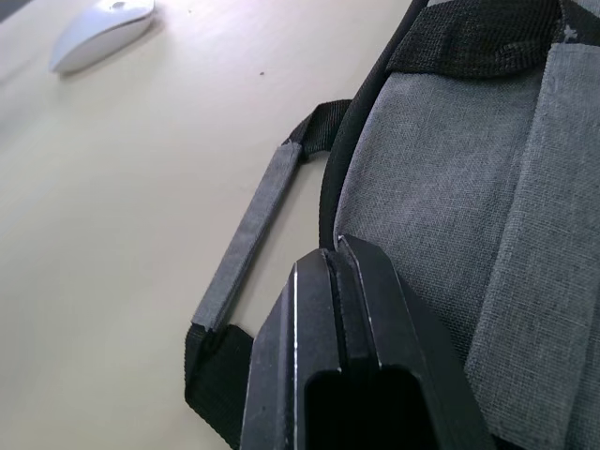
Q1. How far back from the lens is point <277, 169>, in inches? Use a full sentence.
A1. Point <277, 169> sits 6.6 inches from the camera.

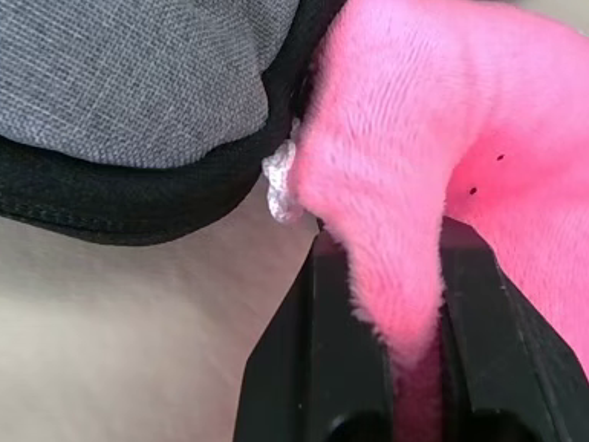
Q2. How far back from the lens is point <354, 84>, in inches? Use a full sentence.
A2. Point <354, 84> sits 3.3 inches from the camera.

